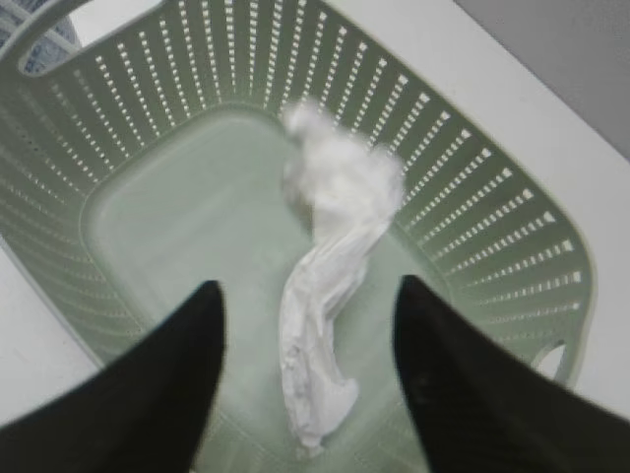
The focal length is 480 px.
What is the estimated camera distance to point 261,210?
25.3 cm

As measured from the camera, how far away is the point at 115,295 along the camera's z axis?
0.222m

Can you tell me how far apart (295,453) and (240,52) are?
0.627 feet

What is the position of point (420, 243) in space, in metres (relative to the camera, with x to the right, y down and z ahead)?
(0.054, 0.013, 0.249)

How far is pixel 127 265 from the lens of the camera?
0.233m

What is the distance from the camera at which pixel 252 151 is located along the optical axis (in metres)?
0.267

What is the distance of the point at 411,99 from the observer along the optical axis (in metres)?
0.202

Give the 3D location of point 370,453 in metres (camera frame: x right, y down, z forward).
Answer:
(0.023, 0.102, 0.211)

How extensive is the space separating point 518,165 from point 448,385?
4.77 inches

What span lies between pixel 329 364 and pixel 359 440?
37 millimetres

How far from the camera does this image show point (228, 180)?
10.16 inches

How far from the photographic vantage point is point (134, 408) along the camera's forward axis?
7.0cm

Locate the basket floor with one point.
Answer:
(212,187)

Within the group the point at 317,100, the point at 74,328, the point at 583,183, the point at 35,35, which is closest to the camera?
the point at 74,328

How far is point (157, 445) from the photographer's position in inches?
2.86

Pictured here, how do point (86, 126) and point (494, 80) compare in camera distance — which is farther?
point (494, 80)

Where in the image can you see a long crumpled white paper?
[330, 297]

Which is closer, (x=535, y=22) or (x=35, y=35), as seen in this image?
(x=35, y=35)

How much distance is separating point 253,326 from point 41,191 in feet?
0.356
